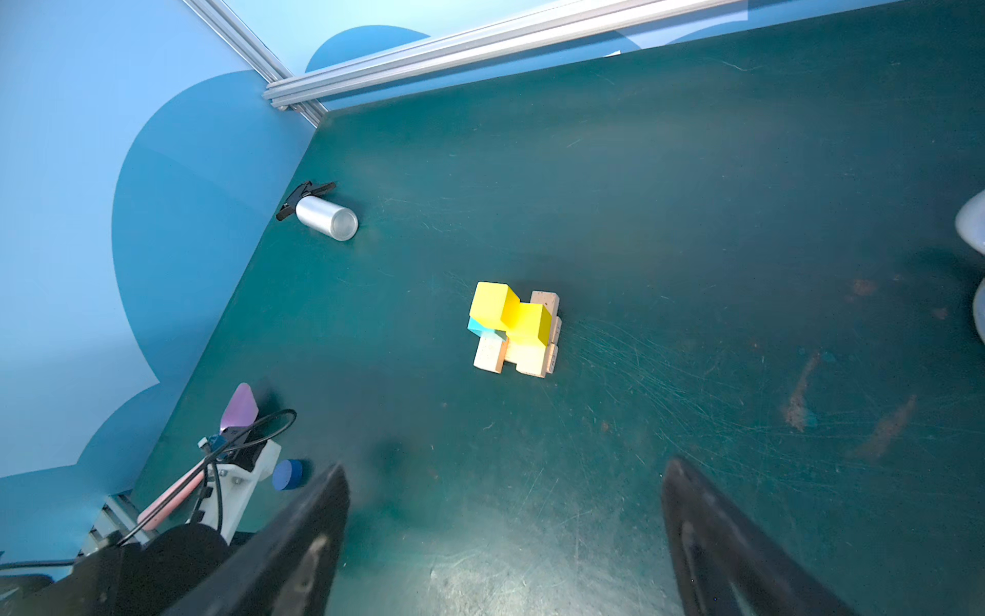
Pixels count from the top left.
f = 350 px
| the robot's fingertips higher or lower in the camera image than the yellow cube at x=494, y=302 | lower |
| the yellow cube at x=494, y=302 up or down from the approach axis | down |
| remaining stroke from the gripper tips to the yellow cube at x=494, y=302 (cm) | 18.9 |
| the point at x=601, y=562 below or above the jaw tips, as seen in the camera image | below |
